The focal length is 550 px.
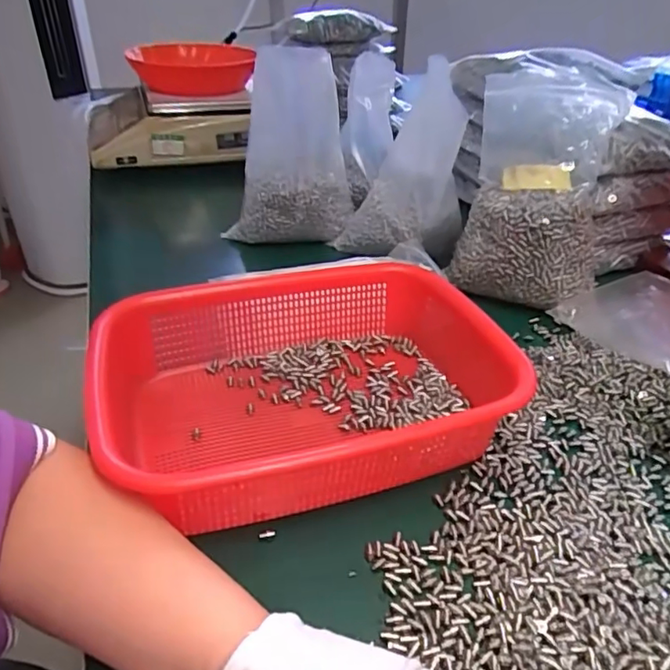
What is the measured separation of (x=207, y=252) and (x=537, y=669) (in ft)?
2.811

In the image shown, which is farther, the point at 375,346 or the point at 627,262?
the point at 627,262

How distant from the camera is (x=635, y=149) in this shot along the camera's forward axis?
567mm

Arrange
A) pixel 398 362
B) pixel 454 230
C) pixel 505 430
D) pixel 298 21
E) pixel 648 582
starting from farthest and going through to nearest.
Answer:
pixel 298 21
pixel 454 230
pixel 398 362
pixel 505 430
pixel 648 582

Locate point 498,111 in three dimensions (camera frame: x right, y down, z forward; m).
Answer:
(0.172, -0.234, 0.579)

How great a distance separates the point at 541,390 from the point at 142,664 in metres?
0.355

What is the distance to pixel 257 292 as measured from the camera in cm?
47.4

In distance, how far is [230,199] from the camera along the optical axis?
0.927 m

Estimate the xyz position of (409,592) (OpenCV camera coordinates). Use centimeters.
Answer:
(4.3, 14.8, 31.6)

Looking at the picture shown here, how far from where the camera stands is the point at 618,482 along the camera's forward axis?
1.268ft

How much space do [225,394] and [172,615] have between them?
22.8 cm

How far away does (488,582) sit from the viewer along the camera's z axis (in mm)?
321

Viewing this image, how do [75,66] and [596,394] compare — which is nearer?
[596,394]

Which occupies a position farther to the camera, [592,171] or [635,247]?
[635,247]

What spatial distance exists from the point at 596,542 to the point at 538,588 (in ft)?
0.188

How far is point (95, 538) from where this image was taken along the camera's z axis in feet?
0.917

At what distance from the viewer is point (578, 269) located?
21.34 inches

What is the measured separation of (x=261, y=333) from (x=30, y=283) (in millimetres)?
2363

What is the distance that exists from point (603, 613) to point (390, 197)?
473mm

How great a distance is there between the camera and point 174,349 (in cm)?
47.0

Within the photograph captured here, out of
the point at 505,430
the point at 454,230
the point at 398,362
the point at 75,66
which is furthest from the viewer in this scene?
the point at 75,66

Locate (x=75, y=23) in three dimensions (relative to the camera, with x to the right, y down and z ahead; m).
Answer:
(-1.092, -1.313, 2.322)

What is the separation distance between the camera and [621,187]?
59.0cm
